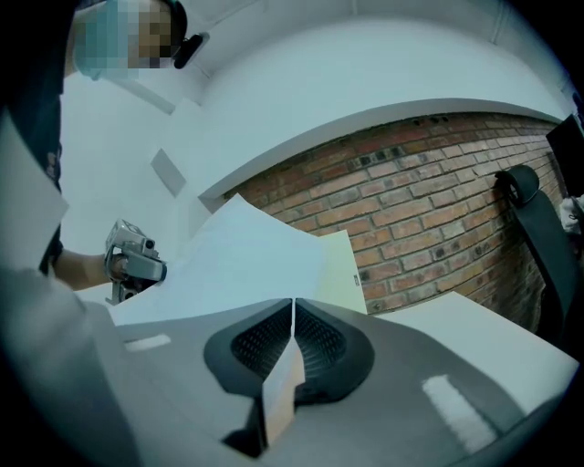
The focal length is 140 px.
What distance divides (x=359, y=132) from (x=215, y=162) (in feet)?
2.12

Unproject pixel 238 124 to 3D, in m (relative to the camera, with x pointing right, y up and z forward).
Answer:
(-0.255, 0.493, 0.521)

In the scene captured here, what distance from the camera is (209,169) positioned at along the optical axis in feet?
1.84

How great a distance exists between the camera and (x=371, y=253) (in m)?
0.43

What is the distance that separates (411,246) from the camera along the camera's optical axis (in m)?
0.38

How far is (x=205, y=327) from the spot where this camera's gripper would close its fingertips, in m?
0.07

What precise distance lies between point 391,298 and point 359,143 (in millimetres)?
602

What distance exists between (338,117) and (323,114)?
0.177 feet

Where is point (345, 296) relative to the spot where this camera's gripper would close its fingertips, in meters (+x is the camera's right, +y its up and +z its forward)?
(0.167, -0.152, 0.282)

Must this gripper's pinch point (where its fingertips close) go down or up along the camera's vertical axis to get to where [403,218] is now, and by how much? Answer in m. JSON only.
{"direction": "up", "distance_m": 0.096}

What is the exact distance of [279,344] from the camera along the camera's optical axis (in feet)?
0.27

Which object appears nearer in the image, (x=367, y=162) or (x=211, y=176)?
(x=367, y=162)

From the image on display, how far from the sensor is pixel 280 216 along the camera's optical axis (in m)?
0.58

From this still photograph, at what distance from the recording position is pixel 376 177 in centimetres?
45.0

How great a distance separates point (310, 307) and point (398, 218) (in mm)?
486

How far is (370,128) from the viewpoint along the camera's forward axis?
0.46 meters

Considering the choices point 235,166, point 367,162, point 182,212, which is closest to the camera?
point 367,162

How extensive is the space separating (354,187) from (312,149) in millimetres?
255

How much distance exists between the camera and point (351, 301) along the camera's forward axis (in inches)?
15.00

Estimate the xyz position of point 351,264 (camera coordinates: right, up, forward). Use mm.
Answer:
(177, -101, 395)

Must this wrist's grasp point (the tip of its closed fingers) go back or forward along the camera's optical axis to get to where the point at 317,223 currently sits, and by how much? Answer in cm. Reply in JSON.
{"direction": "forward", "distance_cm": 41.5}

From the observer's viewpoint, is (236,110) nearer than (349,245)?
No

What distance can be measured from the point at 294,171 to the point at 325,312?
58.7 cm

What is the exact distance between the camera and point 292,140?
0.44m

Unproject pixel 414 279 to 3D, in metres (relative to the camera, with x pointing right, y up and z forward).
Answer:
(0.413, -0.167, 0.366)

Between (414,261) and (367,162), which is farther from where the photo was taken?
(367,162)

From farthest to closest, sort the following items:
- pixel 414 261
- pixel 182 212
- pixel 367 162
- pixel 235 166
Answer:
pixel 182 212
pixel 235 166
pixel 367 162
pixel 414 261
